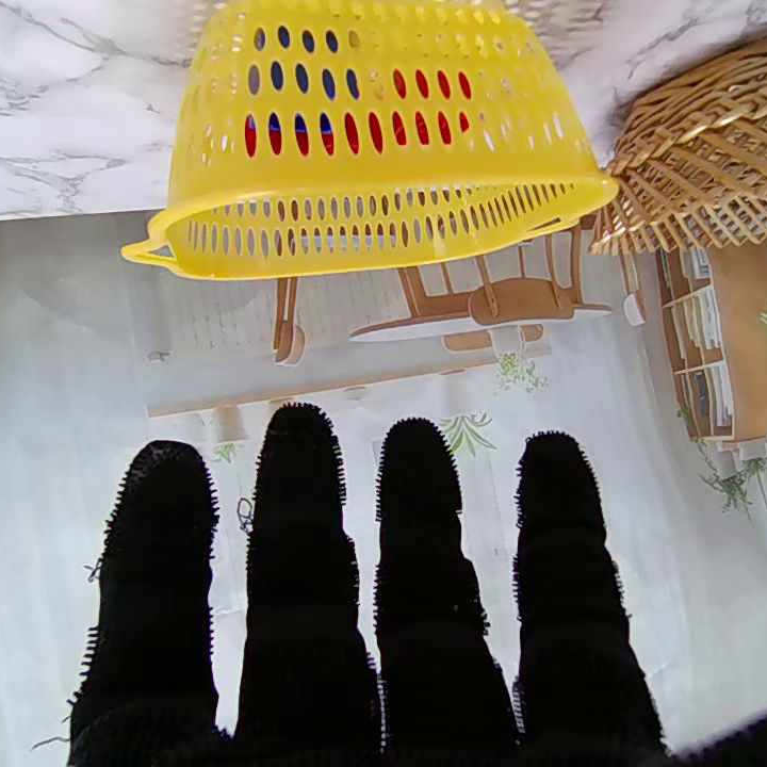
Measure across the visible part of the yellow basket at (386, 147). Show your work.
True size ≈ 13.1 cm
Opposite edges: (177, 139), (587, 139)
Size in pixels = 587 - 177 = 410 px
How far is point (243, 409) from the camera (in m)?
0.640
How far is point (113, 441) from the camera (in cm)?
59.3
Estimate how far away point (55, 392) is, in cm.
58.0
